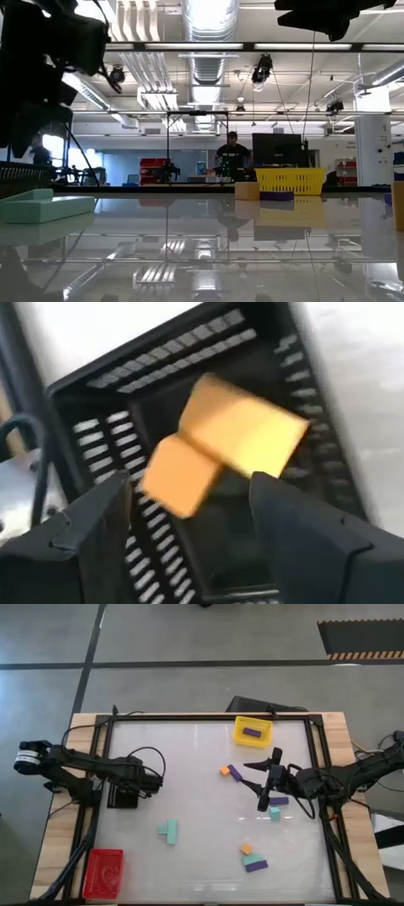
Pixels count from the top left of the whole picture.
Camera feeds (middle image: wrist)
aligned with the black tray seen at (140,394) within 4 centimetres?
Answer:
Yes
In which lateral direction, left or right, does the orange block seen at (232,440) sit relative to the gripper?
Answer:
Right
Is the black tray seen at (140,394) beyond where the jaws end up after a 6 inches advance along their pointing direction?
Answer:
No
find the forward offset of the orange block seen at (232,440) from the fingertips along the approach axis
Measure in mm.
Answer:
Roughly 32 millimetres
